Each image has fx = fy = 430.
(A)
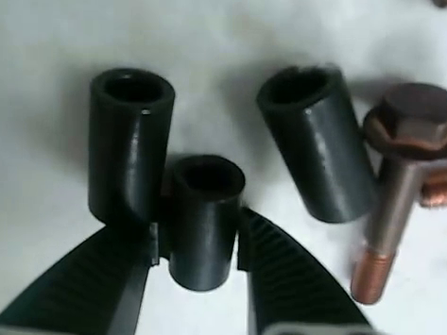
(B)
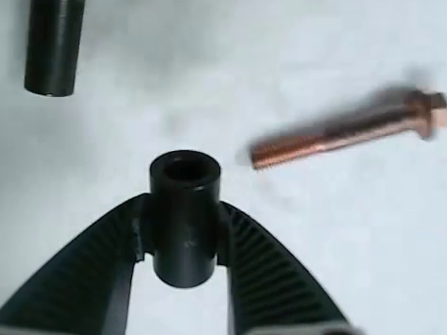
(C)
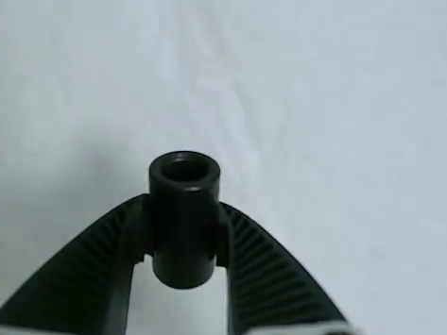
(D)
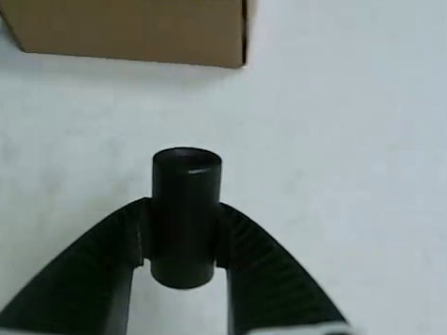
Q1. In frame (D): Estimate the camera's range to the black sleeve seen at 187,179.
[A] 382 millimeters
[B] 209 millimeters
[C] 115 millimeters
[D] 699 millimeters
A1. C

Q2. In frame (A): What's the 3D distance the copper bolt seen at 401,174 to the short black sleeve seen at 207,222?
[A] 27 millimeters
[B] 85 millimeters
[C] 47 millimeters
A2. C

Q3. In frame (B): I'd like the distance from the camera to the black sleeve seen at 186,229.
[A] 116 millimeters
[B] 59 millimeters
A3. A

